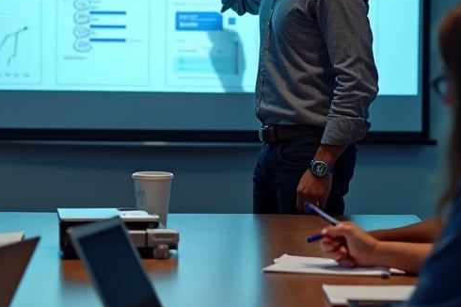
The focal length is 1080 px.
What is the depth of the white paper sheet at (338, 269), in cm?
220.7
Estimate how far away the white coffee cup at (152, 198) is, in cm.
264.6
